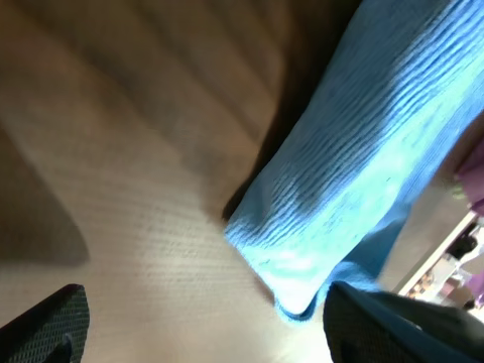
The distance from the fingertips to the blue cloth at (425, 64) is 9.7 cm.
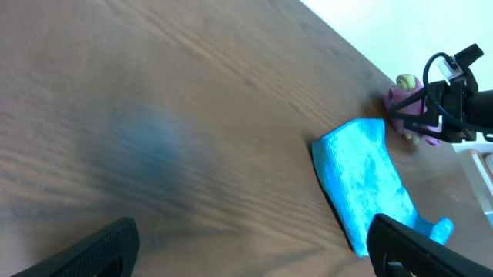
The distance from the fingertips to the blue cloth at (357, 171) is 31.4 cm.
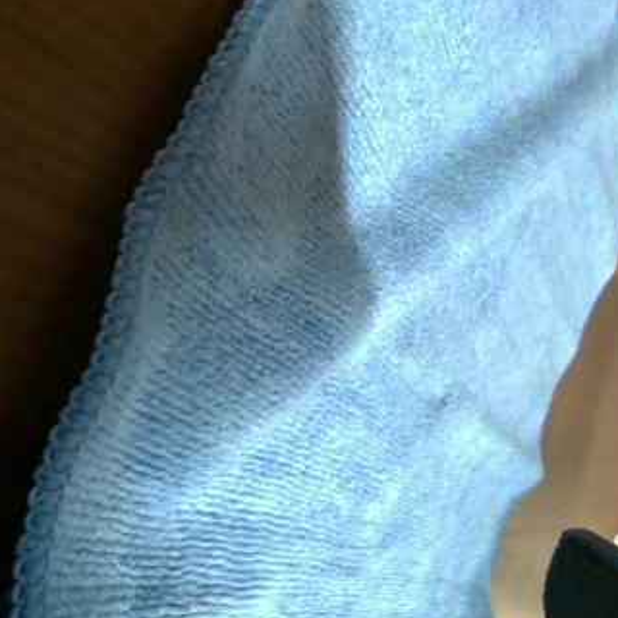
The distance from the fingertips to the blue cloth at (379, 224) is 8.8 cm.
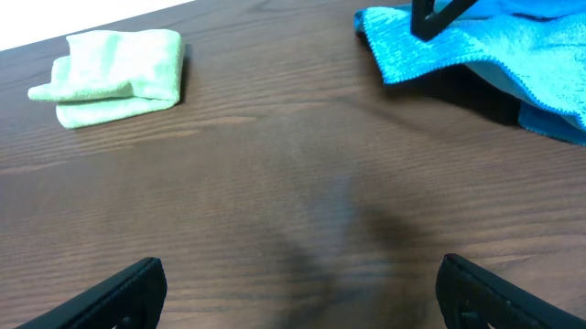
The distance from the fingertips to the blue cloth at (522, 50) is 29.7 cm.
